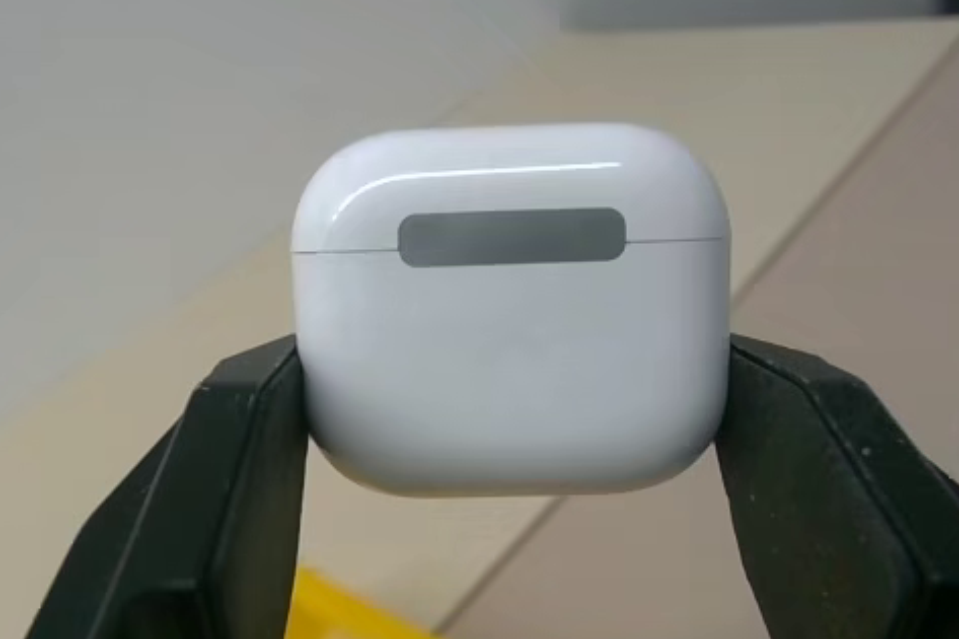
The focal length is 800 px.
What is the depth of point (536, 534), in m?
0.318
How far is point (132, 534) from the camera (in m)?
0.064
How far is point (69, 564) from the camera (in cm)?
6.4
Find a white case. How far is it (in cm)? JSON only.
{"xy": [513, 287], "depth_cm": 8.7}
